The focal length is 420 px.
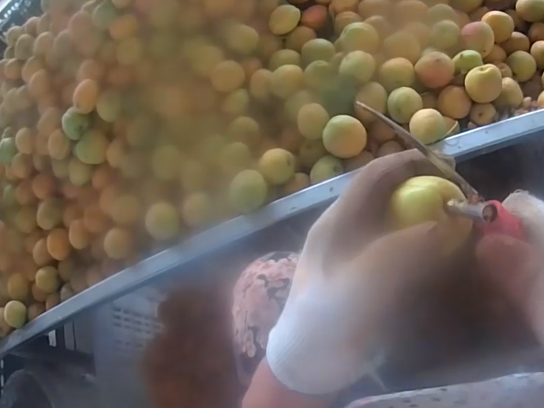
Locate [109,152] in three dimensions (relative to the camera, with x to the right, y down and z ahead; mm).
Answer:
(-265, -84, 625)

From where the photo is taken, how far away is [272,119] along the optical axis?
564 millimetres

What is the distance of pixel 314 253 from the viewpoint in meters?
0.220

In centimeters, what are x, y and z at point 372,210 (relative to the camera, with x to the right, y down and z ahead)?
(5.4, 0.4, 22.0)

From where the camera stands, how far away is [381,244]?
19.6cm

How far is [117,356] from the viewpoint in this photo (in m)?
0.836

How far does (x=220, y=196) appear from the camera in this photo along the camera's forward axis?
55.9 centimetres

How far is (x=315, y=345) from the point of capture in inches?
8.29

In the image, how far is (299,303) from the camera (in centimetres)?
21.3

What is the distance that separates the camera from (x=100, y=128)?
623 millimetres

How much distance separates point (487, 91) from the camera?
0.430 m
